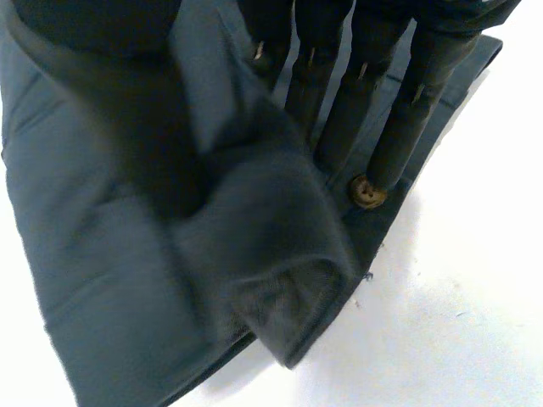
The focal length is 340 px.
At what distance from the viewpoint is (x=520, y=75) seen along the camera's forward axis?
0.241 m

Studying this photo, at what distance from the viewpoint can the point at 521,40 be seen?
26.0 cm

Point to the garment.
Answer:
(111, 236)

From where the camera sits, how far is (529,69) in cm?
24.4

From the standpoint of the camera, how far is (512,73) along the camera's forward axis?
9.57 inches

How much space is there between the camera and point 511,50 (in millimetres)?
256

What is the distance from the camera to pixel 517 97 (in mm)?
232

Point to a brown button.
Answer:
(367, 192)
